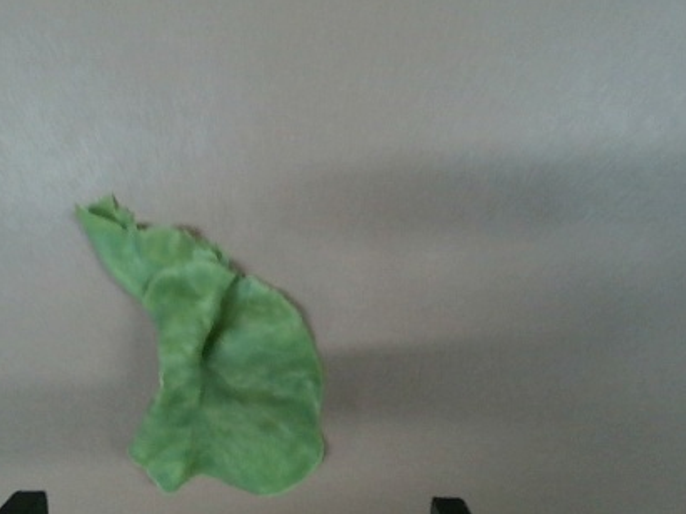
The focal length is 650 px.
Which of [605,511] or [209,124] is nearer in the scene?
[209,124]

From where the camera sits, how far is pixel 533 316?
0.968 feet

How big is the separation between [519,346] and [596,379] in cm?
4.0

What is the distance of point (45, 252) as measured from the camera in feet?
0.88

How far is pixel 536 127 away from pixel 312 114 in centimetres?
9.5

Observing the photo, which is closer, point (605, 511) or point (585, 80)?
point (585, 80)

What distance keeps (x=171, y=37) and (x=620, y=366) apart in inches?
9.58

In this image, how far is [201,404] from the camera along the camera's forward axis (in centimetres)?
25.9

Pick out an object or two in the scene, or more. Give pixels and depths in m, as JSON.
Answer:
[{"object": "leaf", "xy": [226, 371], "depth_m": 0.270}]

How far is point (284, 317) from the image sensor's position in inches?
10.75

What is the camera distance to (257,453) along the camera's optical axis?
0.27m

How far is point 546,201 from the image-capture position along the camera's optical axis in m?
0.29

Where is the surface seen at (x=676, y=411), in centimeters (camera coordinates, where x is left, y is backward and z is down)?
(-15.3, -30.8, 7.1)

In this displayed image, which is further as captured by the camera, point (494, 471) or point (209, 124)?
point (494, 471)

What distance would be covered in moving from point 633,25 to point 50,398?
0.30m

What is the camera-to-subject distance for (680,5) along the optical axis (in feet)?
0.93

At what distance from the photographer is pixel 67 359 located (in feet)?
0.91

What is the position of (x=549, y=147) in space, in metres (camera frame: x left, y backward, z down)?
(-0.087, -0.286, -0.046)
